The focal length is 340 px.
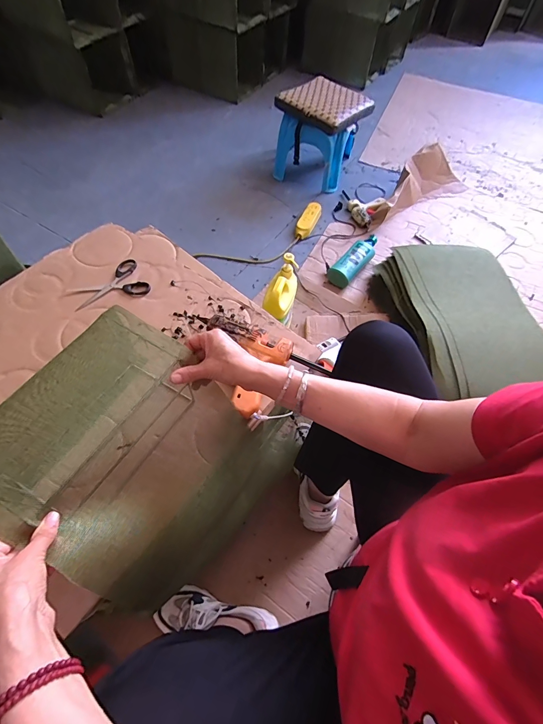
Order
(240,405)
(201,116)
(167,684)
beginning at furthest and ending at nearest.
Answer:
1. (201,116)
2. (240,405)
3. (167,684)

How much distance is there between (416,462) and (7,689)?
16.85 inches

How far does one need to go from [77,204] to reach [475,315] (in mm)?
1405

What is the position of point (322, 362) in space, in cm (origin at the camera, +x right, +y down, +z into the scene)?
(15.0, 0.8, 98.4)

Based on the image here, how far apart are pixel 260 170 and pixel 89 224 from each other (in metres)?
0.747

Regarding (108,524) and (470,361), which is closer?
(108,524)

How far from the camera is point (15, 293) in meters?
0.674

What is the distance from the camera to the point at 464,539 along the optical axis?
0.245m

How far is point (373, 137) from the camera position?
5.877ft

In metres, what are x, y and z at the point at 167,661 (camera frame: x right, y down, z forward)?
(-0.109, 0.317, 0.328)

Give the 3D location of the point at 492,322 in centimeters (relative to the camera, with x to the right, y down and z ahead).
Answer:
(60.2, -10.0, 93.2)

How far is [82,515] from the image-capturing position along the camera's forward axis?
378mm

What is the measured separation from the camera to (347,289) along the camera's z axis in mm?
1191

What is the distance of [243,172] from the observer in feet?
5.171

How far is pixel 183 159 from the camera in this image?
1533 millimetres

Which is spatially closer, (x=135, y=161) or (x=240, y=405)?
(x=240, y=405)

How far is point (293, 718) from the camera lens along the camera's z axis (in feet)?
1.059

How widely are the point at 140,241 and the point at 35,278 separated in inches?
8.58

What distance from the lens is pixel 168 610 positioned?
629 mm

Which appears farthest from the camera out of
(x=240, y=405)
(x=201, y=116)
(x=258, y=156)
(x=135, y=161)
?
(x=201, y=116)

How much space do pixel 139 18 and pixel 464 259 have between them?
1.787 m

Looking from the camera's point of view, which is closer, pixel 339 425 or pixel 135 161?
pixel 339 425

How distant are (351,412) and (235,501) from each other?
295 millimetres
